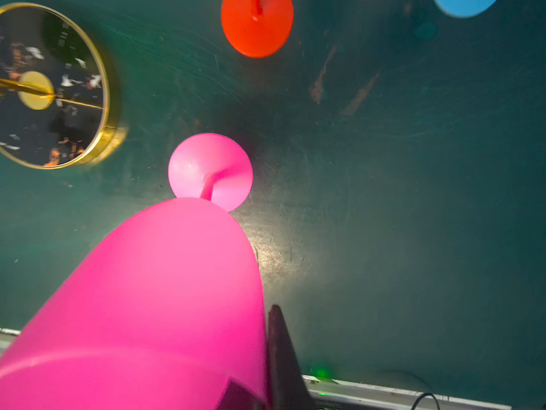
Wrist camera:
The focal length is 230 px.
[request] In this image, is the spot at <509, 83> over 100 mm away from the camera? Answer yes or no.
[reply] Yes.
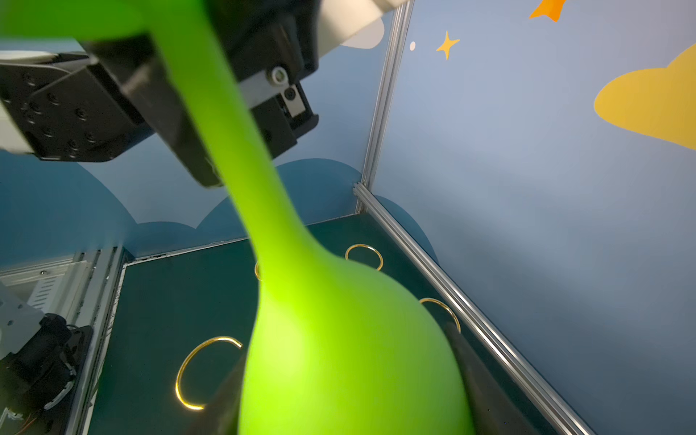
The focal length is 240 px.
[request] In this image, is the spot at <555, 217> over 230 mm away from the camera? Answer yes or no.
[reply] Yes.
